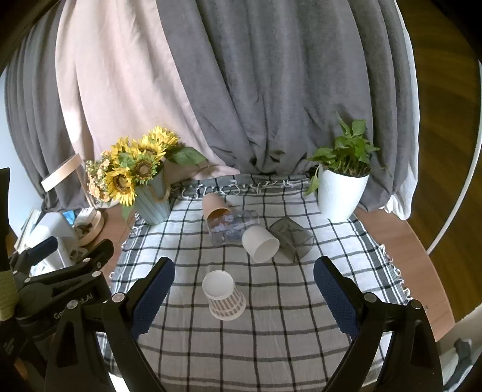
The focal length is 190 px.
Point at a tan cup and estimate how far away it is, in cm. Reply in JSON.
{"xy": [214, 207], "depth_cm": 46.5}
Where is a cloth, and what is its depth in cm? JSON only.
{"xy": [286, 342], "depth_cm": 26.1}
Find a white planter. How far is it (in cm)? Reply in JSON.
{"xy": [340, 192], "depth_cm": 41.2}
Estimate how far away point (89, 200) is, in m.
0.58
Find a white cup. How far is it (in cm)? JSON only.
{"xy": [261, 245], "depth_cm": 37.4}
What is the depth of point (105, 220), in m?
0.58
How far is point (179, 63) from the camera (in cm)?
39.3
